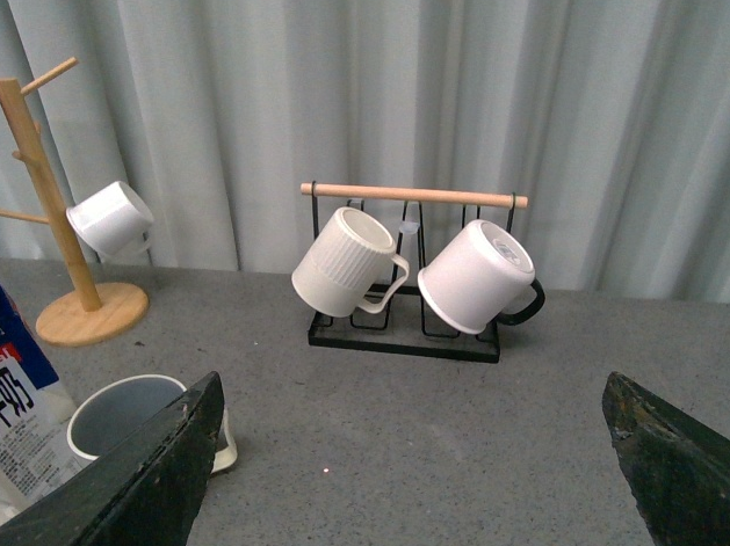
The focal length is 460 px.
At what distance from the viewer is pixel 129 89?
0.598 meters

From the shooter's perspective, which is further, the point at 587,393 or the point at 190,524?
the point at 587,393

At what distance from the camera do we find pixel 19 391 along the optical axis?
1.018ft

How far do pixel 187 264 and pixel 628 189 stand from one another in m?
0.650

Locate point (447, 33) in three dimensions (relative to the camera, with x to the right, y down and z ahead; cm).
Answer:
(9.8, -28.6, 55.0)

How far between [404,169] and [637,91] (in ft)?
0.941

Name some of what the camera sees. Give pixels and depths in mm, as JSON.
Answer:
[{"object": "cup", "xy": [122, 415], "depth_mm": 371}]

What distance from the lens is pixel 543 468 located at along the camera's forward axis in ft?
1.325

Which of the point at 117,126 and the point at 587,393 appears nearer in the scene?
the point at 587,393

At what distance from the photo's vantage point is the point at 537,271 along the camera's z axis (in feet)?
2.269

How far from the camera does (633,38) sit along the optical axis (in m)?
0.513

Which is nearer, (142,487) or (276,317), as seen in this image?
(142,487)

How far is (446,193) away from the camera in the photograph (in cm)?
51.2

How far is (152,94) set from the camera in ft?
1.851

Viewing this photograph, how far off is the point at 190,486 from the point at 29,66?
0.704 metres

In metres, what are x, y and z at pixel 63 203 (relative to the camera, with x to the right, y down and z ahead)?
(-0.347, -0.080, 0.528)

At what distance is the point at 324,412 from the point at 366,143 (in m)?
0.353

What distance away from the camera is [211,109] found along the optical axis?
594mm
